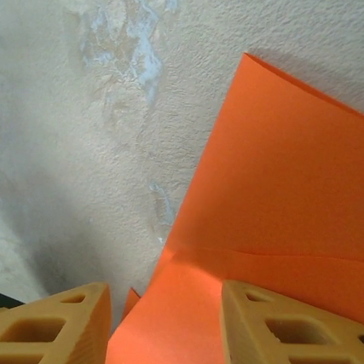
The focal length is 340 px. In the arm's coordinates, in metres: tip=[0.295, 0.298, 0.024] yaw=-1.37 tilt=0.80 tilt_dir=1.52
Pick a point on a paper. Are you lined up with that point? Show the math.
Paper: at (302, 211)
Where the gripper would land if it went straight down: (192, 280)
Gap right in the picture: about 0.030 m
Gap up in the picture: about 0.032 m
Picture right, in the arm's axes = (cos(yaw), sin(yaw)) = (cos(-1.37), sin(-1.37)) = (0.199, -0.980)
Picture up, in the arm's axes = (-sin(yaw), cos(yaw)) = (0.980, 0.199)
Move = gap right * picture right + gap up * picture up = 0.030 * (0.199, -0.980) + 0.032 * (0.980, 0.199) = (0.037, -0.023) m
Goal = tip + move = (0.295, 0.298) + (0.037, -0.023) = (0.332, 0.275) m
Length of the move = sqrt(0.037^2 + (-0.023)^2) = 0.044 m
Lined up (within 0.02 m)? 0.044 >= 0.02, so no
